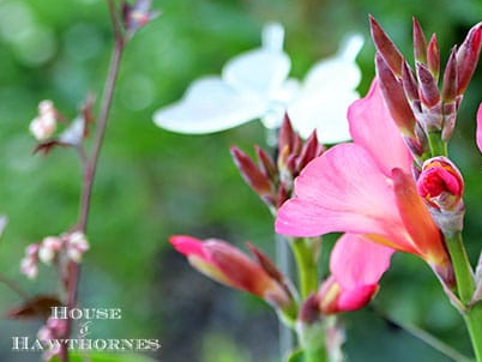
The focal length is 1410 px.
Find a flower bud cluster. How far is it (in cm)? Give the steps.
Position in the image: (425, 86)
Endpoints: (417, 20), (421, 161)
Span in the image = sqrt((421 - 417)^2 + (161 - 20)^2) = 141 px
Physical span ≈ 5.1 cm
Distance from the camera = focal length * physical span / span in the image = 1410 * 5.1 / 141 = 51.0 cm
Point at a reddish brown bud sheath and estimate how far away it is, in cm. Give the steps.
Position in the image: (395, 97)
Endpoints: (377, 53), (411, 137)
Span in the image = sqrt((411 - 377)^2 + (137 - 53)^2) = 91 px
Physical span ≈ 3.3 cm
Distance from the camera = focal length * physical span / span in the image = 1410 * 3.3 / 91 = 51.1 cm
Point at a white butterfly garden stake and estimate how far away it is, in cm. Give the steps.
Position in the image: (270, 94)
Endpoints: (155, 113), (359, 79)
Span in the image = sqrt((359 - 155)^2 + (113 - 79)^2) = 207 px
Physical span ≈ 10.2 cm
Distance from the camera = focal length * physical span / span in the image = 1410 * 10.2 / 207 = 69.5 cm
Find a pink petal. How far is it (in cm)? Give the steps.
Position in the image: (344, 199)
Endpoints: (294, 192), (397, 209)
Span in the image = sqrt((397 - 294)^2 + (209 - 192)^2) = 104 px
Physical span ≈ 3.9 cm
Distance from the camera = focal length * physical span / span in the image = 1410 * 3.9 / 104 = 52.9 cm
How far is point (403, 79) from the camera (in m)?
0.51
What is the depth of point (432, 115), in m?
0.50
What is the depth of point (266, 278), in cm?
60.4
